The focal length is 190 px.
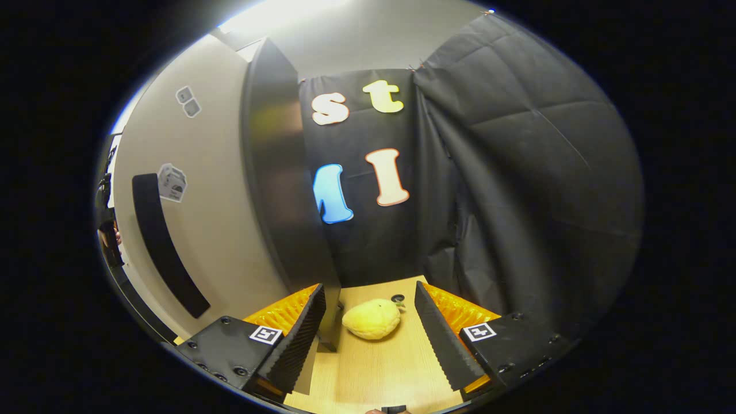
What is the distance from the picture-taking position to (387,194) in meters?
0.904

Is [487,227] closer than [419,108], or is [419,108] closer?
[487,227]

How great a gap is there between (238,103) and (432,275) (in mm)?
1135

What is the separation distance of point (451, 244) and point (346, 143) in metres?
0.791

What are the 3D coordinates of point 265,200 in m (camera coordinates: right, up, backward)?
(-0.184, 0.022, -0.292)

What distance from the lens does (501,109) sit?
40.7 centimetres

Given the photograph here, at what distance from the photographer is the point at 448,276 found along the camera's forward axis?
861 mm

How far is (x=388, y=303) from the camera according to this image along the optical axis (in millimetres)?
528

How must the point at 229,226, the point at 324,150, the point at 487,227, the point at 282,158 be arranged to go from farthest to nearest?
the point at 324,150 > the point at 487,227 > the point at 282,158 > the point at 229,226

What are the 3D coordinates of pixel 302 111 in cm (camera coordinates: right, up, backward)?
(-35.1, 60.2, -79.5)

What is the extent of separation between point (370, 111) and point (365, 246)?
811mm

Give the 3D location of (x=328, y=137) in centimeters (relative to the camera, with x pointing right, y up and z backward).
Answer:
(-20.1, 41.5, -83.3)

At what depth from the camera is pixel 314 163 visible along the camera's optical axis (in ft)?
2.737

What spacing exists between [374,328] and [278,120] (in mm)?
675

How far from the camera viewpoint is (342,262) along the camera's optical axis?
905 millimetres

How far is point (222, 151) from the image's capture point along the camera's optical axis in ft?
0.685

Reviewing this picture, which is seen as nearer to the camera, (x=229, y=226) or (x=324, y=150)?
(x=229, y=226)

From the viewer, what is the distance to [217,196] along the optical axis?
0.203 m

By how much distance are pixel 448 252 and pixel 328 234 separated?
62.8 cm

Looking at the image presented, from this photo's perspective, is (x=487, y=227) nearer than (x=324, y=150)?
Yes

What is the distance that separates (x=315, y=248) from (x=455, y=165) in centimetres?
77.7

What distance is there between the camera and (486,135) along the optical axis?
0.531 meters

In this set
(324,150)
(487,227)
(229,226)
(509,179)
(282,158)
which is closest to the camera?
(229,226)
